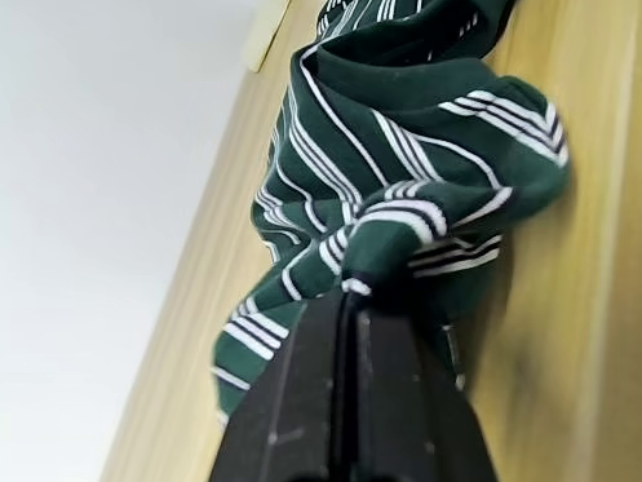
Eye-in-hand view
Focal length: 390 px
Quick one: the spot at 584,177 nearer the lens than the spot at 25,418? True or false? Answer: True
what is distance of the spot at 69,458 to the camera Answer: About 0.616m
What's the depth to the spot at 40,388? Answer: About 0.611m
